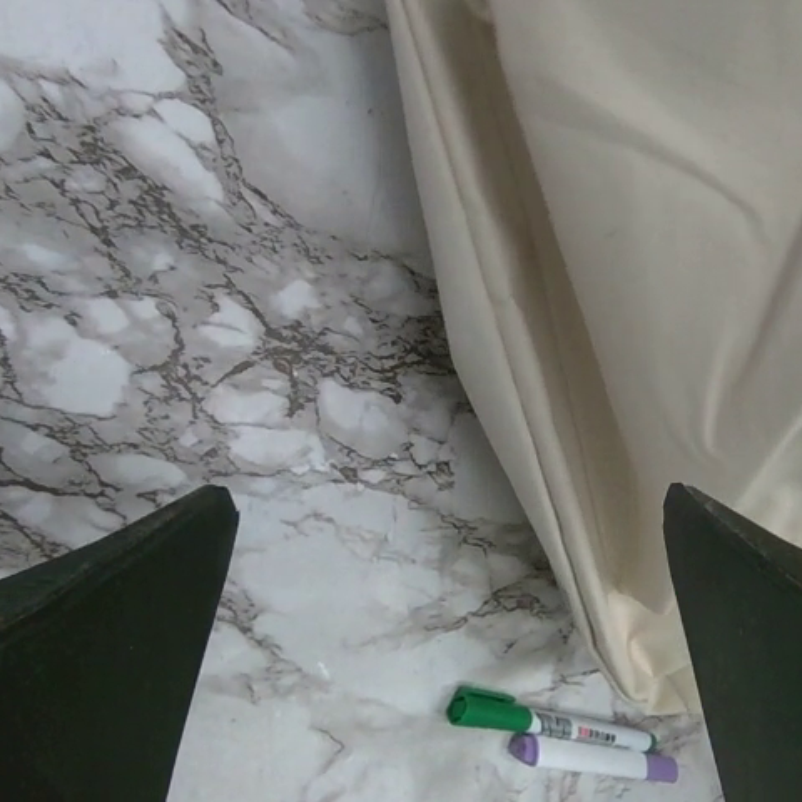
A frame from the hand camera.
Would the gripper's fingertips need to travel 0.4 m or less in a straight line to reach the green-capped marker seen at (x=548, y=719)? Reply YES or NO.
YES

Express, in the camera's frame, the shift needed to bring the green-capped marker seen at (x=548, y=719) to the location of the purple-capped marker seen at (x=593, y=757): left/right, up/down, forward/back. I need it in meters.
right: 0.023, down: 0.027, forward: 0.021

